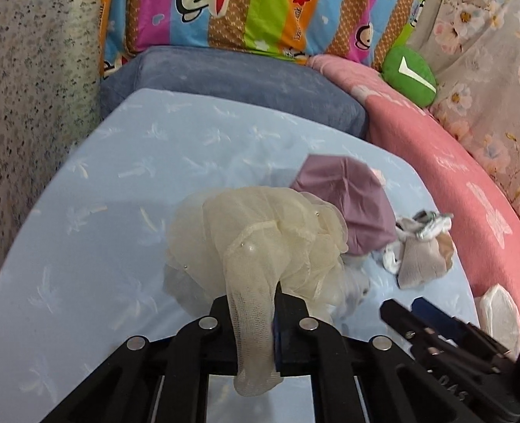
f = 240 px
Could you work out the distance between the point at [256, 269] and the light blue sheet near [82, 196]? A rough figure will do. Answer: roughly 24 centimeters
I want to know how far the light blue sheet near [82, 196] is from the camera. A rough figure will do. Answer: roughly 21 centimeters
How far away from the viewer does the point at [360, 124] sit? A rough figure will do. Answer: roughly 72 centimeters
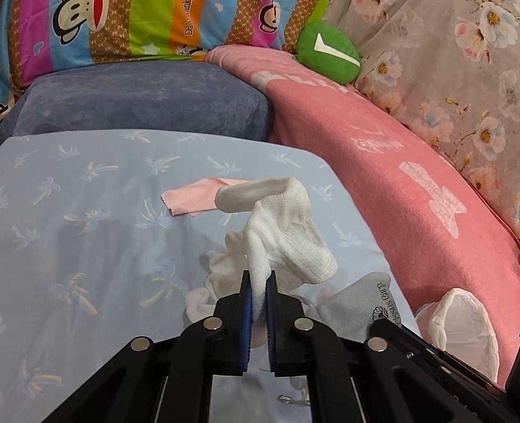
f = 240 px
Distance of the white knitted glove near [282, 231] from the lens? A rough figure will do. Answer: roughly 12 centimeters
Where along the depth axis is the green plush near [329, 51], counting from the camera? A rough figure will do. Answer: roughly 92 centimeters
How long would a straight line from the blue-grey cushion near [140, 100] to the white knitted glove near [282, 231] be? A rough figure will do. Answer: roughly 50 centimeters
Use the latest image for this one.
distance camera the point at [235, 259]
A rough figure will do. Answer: roughly 14 centimeters
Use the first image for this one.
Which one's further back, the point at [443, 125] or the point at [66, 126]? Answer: the point at [443, 125]
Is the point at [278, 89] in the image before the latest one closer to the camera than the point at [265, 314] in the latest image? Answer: no
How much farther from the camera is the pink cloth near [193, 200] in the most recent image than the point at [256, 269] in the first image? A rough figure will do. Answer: 17 centimeters
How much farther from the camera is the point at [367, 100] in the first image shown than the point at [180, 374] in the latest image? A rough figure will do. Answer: 64 centimeters
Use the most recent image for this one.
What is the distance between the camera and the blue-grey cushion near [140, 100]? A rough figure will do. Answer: roughly 44 centimeters
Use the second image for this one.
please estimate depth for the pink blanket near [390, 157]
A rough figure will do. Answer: roughly 49 centimeters
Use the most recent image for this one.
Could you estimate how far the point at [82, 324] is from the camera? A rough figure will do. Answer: roughly 14 centimeters
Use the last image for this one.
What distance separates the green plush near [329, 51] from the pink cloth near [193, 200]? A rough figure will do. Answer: roughly 108 centimeters
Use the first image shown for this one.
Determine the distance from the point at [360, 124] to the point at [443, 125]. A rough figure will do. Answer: roughly 71 centimeters
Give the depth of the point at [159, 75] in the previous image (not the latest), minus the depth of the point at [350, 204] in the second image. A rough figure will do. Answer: 9 centimeters
